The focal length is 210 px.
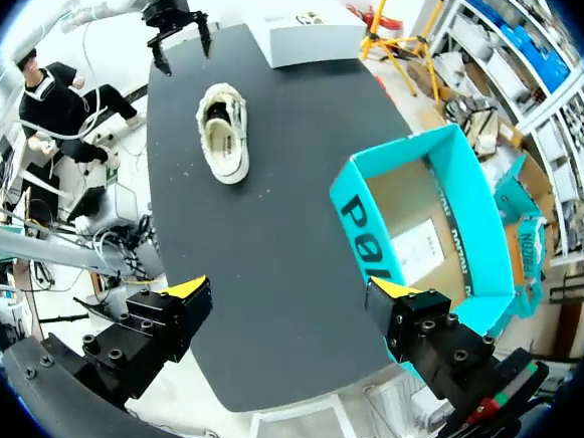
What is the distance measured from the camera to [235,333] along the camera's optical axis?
1.210ft

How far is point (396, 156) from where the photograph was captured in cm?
35.8

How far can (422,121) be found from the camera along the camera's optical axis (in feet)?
4.438

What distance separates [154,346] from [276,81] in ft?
1.974

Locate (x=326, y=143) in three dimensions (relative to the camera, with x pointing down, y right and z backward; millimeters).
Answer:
(-170, 77, -453)

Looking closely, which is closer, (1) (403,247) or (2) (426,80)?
(1) (403,247)

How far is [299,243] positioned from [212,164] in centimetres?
22.7

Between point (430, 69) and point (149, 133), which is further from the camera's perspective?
point (430, 69)

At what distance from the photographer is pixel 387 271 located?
0.930ft

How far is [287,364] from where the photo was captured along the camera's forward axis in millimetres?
359

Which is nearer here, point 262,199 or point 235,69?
point 262,199

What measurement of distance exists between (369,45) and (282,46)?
134.8 cm

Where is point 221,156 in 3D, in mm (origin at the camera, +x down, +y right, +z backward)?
(-128, -144, -405)

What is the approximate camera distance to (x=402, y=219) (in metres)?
0.422

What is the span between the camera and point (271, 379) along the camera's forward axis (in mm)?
350

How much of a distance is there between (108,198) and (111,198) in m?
0.028

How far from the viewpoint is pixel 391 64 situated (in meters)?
1.540

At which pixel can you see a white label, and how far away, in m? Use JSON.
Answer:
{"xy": [421, 242], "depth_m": 0.414}
